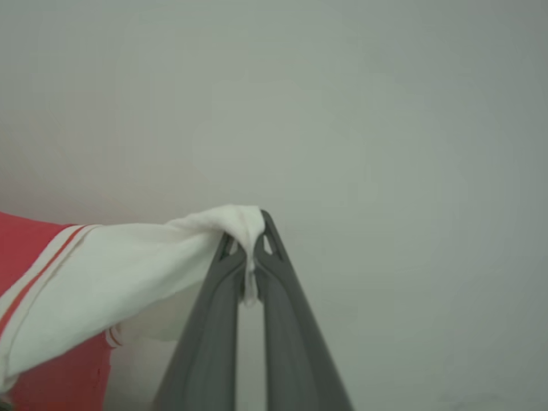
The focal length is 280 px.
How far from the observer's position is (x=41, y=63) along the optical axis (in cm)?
23.2

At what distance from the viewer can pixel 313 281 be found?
30.8 centimetres

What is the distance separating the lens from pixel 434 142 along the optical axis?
0.832 ft

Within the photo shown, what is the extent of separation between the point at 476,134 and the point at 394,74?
8.8 cm

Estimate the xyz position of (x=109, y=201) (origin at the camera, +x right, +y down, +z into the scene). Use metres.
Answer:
(-0.175, -0.004, 0.280)

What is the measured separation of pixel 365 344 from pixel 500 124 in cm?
26.4

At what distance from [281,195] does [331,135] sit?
72 mm

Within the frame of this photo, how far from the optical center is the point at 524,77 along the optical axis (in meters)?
0.245

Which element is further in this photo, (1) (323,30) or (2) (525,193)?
(2) (525,193)

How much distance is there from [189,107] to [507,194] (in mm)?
304

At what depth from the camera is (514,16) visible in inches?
9.05

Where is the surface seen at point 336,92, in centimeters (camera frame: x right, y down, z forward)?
(5.3, -9.6, 24.0)

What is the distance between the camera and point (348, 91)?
240 millimetres

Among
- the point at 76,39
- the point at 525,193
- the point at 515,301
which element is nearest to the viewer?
the point at 76,39

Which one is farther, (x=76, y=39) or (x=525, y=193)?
(x=525, y=193)

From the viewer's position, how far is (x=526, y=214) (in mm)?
276

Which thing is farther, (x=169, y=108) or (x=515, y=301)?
(x=515, y=301)

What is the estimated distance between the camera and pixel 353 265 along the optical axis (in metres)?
0.300

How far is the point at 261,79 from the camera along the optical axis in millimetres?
236

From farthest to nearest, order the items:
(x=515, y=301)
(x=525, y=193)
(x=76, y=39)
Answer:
(x=515, y=301), (x=525, y=193), (x=76, y=39)

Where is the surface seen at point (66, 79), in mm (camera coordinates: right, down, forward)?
(-194, -118, 237)

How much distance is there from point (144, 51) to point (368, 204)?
24.7 centimetres

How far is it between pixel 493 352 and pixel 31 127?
0.566 m
